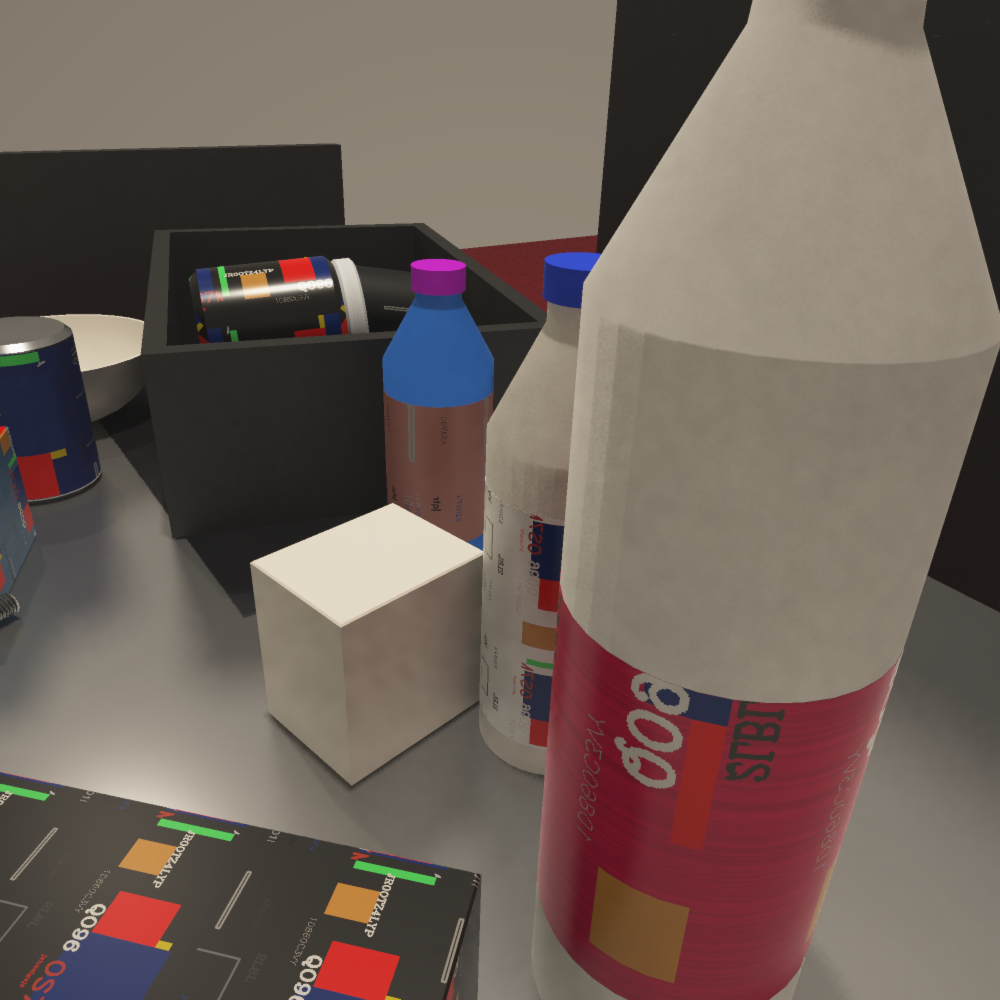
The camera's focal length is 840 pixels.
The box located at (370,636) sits 33.5cm from the camera.
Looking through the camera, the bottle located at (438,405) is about 46.3cm away.
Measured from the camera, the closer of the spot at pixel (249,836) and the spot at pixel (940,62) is the spot at pixel (249,836).
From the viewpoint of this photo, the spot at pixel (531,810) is 35.2cm away.
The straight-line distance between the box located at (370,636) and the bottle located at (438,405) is 16.7cm.
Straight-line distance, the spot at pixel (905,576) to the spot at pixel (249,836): 19.7cm.
